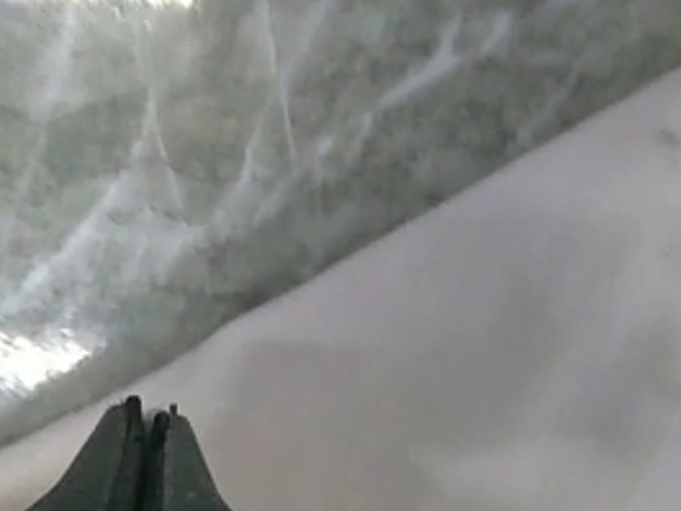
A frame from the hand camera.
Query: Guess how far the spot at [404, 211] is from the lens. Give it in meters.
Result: ~0.190 m
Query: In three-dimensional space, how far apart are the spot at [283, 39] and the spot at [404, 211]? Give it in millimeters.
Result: ~38 mm
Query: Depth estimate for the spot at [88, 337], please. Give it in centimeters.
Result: ~19.2 cm
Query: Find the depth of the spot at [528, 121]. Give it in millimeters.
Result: ~188 mm
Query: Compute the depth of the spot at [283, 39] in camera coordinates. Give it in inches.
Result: ~7.2 in
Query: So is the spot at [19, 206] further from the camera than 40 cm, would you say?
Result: no
